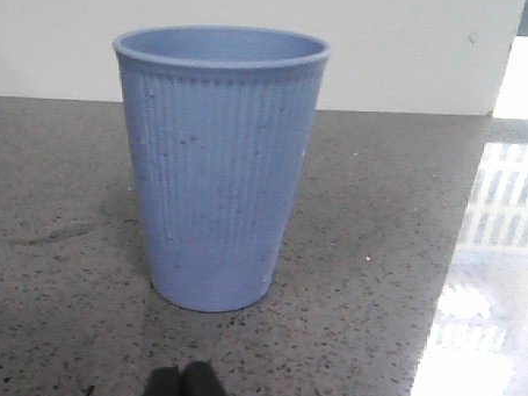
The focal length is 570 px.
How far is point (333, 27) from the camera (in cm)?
51.0
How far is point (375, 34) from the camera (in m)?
0.510
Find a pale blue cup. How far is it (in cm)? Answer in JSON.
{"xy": [219, 167], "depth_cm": 20.6}
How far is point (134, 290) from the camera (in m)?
0.264
